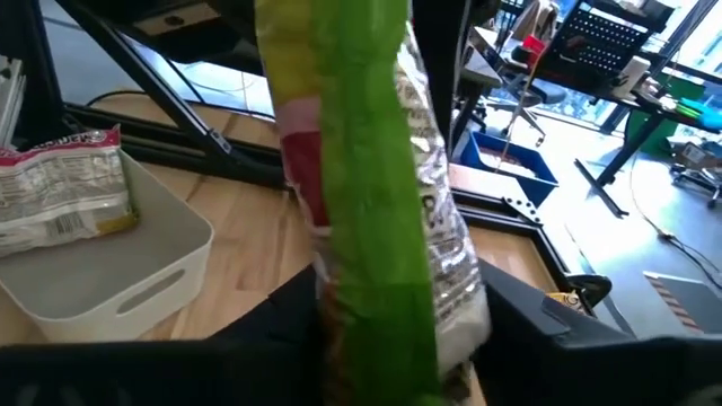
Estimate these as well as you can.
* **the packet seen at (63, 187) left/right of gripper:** Left
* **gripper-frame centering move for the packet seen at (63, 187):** Left by 291 mm, then down by 48 mm
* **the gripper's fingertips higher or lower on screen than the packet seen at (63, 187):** Lower
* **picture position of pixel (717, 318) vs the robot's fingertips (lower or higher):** Lower
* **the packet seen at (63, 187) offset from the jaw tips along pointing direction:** 220 mm
